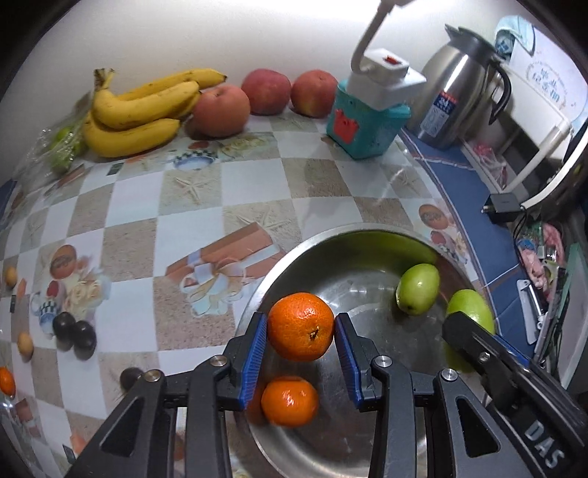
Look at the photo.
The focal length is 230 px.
[request] How far off is point (257, 366) from whoever took this picture?
[A] 18.9 cm
[B] 2.0 cm
[C] 4.2 cm
[D] 9.0 cm
[reply] [D]
[request] How far off is the steel bowl at (353, 239) from whoever took this picture?
[A] 17.9 cm
[B] 53.8 cm
[C] 31.0 cm
[reply] [A]
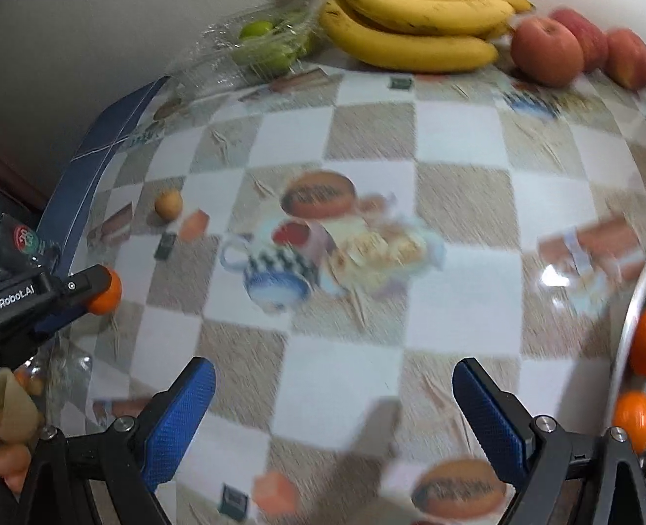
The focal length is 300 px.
[request] How far off is point (506, 173) from whoever took this picture?
[A] 26.7 cm
[B] 17.0 cm
[reply] [B]
[request] How far off is point (279, 341) from whoever took this picture?
[A] 25.7 cm
[B] 17.4 cm
[reply] [B]
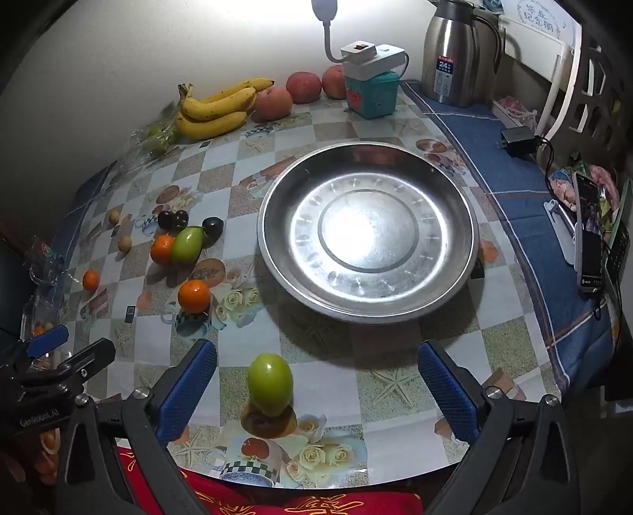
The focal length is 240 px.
[request] How far off is point (259, 160) from whoever took this picture?
[A] 34.5 cm
[B] 19.6 cm
[C] 60.7 cm
[reply] [A]
[request] How far off is point (333, 119) from whoever took this picture?
[A] 17.5 cm
[B] 37.4 cm
[reply] [B]
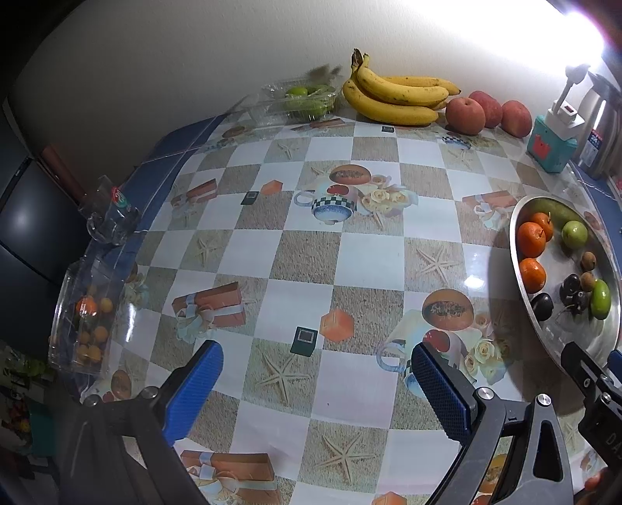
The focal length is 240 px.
[request] How far off is point (482, 394) from whoever took this picture?
[A] 11.8 cm
[B] 6.2 cm
[reply] [B]
[request] How far off is point (411, 444) from whoever took this picture?
[A] 25.4 cm
[B] 14.8 cm
[reply] [B]
